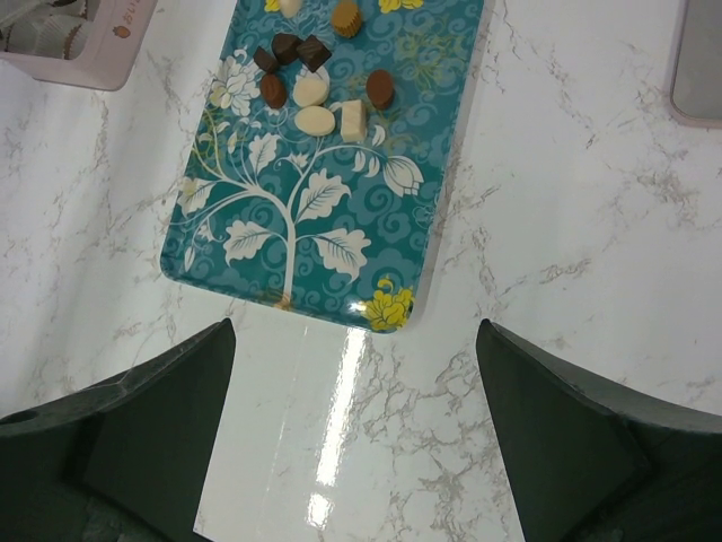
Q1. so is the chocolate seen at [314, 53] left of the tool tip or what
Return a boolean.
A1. True

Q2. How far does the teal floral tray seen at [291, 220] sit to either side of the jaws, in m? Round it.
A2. From here, 0.06m left.

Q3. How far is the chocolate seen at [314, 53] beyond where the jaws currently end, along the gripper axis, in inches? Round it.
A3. About 14in along the axis.

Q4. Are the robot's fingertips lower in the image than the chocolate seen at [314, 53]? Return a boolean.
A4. True.

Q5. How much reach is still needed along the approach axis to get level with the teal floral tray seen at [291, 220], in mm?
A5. Roughly 228mm ahead of the tips.

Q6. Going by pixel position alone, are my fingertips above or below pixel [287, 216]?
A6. The fingertips appear below pixel [287, 216] in the image.

